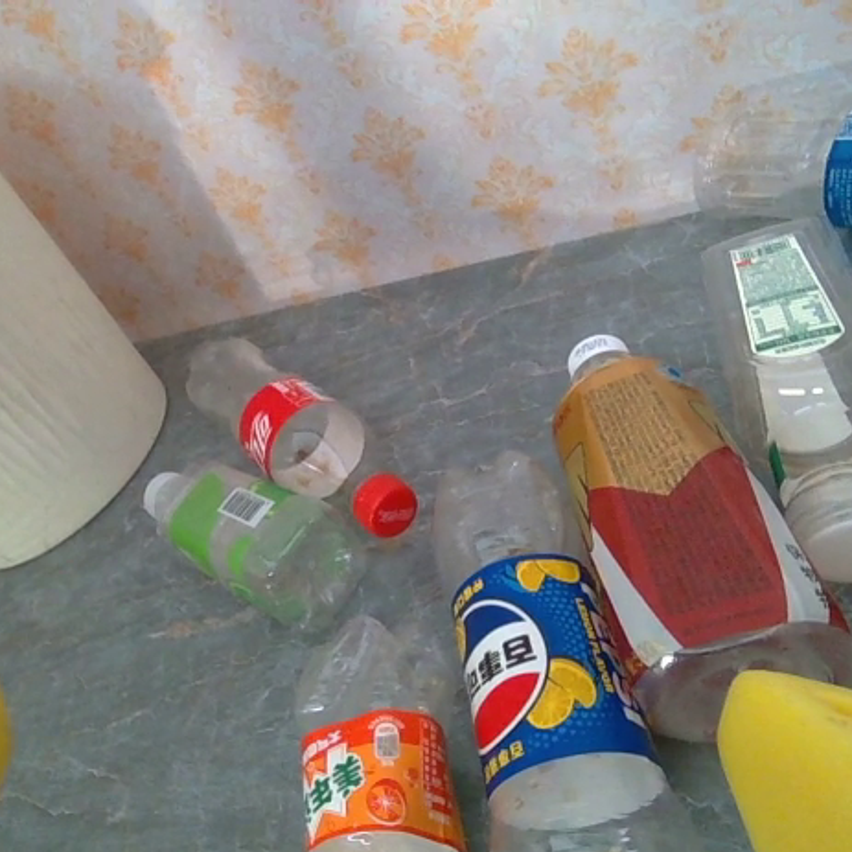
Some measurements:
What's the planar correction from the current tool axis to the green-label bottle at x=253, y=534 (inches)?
To line the gripper up with the green-label bottle at x=253, y=534 in its own frame, it should move 2.1 inches to the left and 5.0 inches down.
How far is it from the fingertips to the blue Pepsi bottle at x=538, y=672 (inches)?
6.2 inches from the fingertips.
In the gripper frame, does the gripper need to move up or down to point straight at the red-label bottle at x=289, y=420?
In the gripper's own frame, the vertical direction toward the red-label bottle at x=289, y=420 is down.
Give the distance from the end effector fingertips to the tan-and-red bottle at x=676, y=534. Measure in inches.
7.0 inches away.
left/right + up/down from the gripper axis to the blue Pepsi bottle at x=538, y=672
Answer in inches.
The alignment correction needed for the blue Pepsi bottle at x=538, y=672 in gripper coordinates is 2.3 inches to the right and 3.9 inches down.
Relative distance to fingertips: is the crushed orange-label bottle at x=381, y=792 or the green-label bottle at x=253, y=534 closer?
I'd say the crushed orange-label bottle.
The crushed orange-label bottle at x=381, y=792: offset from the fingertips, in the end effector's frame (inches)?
In gripper coordinates, the offset from the fingertips to the crushed orange-label bottle at x=381, y=792 is 0.3 inches to the right, 5.4 inches down and 3.6 inches forward.
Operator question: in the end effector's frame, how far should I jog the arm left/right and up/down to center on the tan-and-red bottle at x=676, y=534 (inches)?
Aligning the claw with the tan-and-red bottle at x=676, y=534 in the gripper frame takes 4.1 inches to the right and 2.4 inches down.
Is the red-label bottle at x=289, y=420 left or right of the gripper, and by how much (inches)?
For the red-label bottle at x=289, y=420: 1.6 inches to the left.
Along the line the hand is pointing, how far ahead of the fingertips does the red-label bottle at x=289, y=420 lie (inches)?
Something like 11.5 inches.
